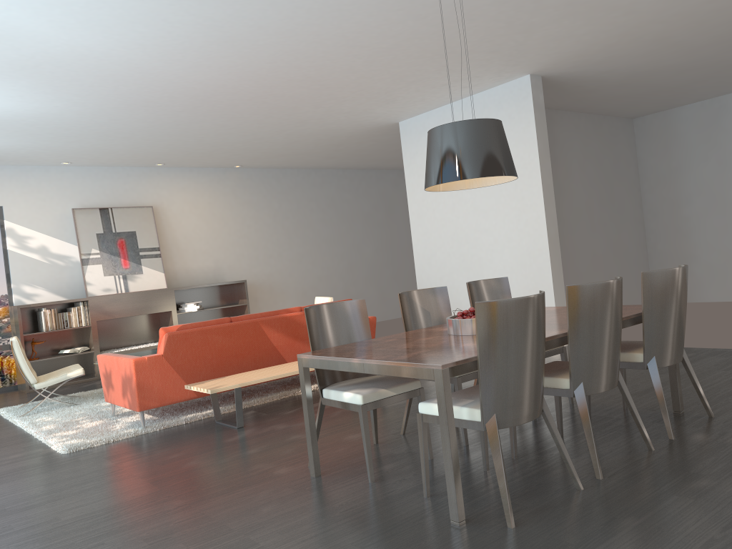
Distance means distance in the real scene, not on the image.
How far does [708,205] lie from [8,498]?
9967 millimetres

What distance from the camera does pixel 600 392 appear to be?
130 inches

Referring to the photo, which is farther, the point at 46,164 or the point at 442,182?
the point at 46,164

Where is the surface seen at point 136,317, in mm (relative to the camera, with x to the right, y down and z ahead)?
(-3361, 716, 9299)

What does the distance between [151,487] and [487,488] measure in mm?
2005

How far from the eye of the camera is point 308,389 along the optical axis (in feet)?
12.0

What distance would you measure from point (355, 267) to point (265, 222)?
2189mm

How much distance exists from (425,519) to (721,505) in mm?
1263

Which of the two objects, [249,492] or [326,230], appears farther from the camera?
[326,230]

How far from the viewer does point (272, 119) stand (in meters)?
8.03

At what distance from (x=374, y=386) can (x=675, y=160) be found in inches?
338

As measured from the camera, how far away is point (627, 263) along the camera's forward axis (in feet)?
33.8

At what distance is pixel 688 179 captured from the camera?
10127 mm

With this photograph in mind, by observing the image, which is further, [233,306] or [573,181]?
[233,306]

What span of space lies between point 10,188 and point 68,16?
5.44 m

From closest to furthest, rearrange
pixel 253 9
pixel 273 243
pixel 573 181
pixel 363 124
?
pixel 253 9, pixel 363 124, pixel 573 181, pixel 273 243

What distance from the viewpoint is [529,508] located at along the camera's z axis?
2.88 metres

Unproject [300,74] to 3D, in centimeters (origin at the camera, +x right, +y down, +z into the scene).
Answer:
(-65, -194, 633)

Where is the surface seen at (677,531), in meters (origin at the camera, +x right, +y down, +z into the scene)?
(1.23, 1.04, 2.50)

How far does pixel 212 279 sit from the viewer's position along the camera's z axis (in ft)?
35.4

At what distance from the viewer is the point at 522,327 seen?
2.81 metres

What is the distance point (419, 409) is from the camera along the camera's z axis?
10.3 feet

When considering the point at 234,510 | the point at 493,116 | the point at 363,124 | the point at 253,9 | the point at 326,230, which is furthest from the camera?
the point at 326,230
